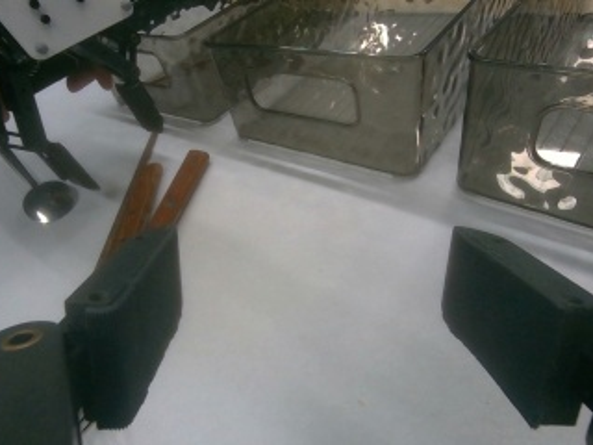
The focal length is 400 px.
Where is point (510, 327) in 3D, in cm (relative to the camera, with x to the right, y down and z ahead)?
(4.1, 2.0, 8.0)

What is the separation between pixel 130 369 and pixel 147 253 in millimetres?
23

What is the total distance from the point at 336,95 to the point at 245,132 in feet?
0.250

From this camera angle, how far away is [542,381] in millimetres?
73

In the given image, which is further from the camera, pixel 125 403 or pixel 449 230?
pixel 449 230

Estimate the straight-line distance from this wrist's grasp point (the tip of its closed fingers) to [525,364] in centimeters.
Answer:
5.7

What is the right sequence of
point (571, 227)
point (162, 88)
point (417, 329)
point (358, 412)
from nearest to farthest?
point (358, 412)
point (417, 329)
point (571, 227)
point (162, 88)

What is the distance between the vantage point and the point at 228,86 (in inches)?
11.17

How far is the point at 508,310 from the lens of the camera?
80mm

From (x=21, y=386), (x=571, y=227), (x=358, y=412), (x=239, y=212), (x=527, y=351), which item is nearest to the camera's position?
(x=21, y=386)

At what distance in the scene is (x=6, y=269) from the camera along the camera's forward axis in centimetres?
25.9

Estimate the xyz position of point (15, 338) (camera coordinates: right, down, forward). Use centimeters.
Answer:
(-4.4, 1.8, 6.1)

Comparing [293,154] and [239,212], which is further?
[293,154]

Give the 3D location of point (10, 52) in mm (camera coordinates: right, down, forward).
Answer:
(-161, -96, 217)

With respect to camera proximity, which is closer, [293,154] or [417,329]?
[417,329]

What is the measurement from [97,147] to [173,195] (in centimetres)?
14.5

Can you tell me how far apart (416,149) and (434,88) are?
3.4cm

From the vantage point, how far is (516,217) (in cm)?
21.4

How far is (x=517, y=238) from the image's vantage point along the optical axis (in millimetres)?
205

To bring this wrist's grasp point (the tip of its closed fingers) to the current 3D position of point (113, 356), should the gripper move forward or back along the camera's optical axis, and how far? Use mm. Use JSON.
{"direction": "back", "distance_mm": 50}

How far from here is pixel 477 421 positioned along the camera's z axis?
5.93 inches

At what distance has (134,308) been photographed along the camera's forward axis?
6.8 cm

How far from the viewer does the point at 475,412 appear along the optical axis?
0.502 ft

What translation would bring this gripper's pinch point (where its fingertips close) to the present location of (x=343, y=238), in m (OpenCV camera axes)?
(0.023, 0.002, 0.113)

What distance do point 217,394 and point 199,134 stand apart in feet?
0.744

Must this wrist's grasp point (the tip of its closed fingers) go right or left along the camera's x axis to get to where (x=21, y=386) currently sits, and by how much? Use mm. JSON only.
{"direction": "left", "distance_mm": 38}

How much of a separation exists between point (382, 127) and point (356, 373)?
0.134 meters
